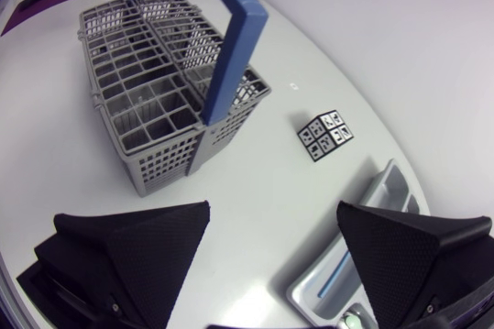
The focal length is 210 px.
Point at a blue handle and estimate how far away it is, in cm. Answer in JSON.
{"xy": [250, 14], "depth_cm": 8.3}
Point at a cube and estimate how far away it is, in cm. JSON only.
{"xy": [325, 133], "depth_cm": 32.1}
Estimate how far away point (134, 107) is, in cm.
11.7
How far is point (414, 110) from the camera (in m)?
0.522
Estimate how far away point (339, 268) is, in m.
0.278
